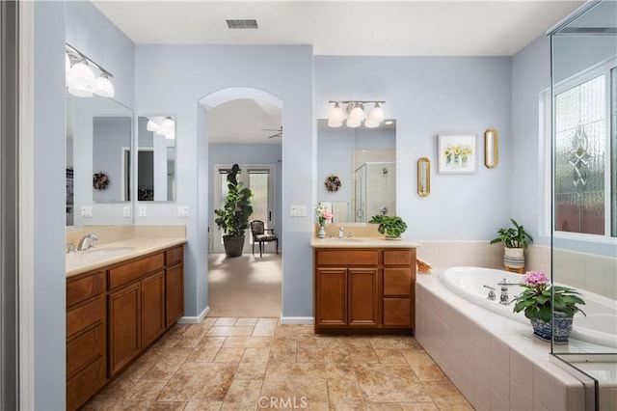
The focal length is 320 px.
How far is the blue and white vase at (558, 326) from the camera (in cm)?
147.4
